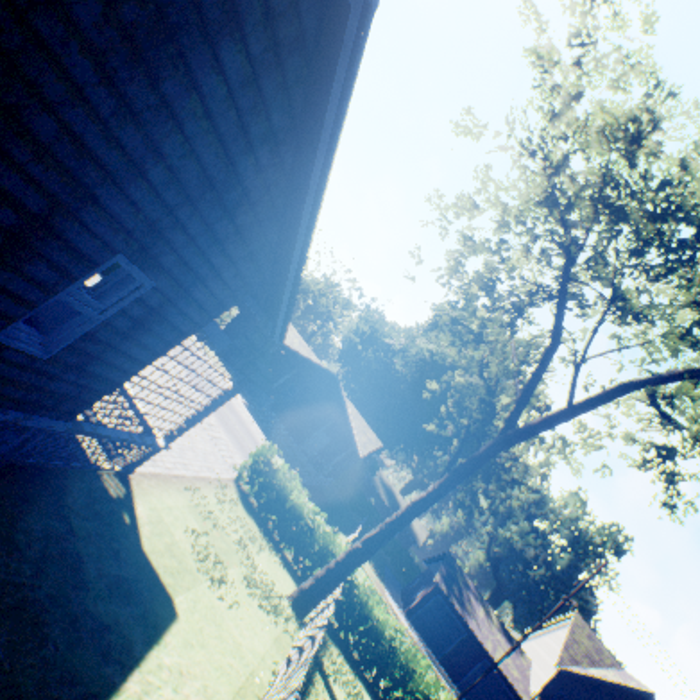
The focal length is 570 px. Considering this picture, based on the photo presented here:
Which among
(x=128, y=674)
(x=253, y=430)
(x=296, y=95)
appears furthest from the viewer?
(x=253, y=430)

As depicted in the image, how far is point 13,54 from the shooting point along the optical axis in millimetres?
3835

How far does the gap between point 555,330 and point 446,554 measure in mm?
36080

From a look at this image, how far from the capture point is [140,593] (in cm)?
1039

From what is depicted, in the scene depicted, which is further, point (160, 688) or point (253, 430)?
point (253, 430)

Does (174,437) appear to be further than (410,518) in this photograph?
No

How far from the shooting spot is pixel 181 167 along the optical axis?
19.2ft

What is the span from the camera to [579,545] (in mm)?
80619

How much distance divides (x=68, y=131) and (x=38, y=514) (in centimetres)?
659

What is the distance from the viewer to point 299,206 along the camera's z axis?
281 inches

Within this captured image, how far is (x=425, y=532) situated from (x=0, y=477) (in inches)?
3042

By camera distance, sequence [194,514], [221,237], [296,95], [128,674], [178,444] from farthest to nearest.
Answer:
[178,444], [194,514], [128,674], [221,237], [296,95]

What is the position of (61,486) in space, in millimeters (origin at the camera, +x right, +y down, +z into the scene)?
(-4934, 2286, 10298)

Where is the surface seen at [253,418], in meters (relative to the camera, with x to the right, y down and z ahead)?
(-6.79, 4.65, 41.62)

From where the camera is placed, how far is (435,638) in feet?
150

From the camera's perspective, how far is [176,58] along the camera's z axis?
15.3 ft

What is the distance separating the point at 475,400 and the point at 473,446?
10.9 ft

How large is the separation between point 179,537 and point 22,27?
12.0m

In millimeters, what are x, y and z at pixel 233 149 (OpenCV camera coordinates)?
(-1257, -2199, 6114)

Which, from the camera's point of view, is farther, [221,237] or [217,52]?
[221,237]

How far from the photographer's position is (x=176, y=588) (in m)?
11.8

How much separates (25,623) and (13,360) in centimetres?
319

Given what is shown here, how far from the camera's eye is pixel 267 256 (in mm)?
8763
